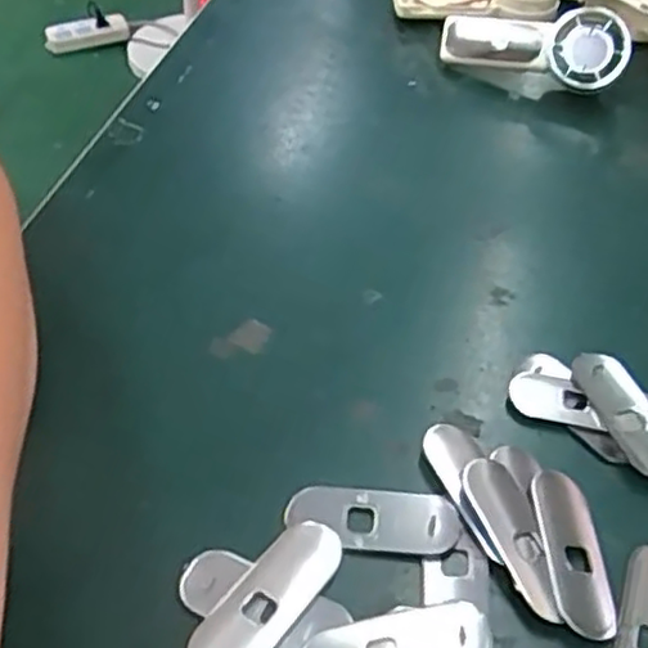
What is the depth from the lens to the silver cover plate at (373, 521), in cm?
24.2
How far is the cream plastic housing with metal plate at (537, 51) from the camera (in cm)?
42.6
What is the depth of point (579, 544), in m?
0.235
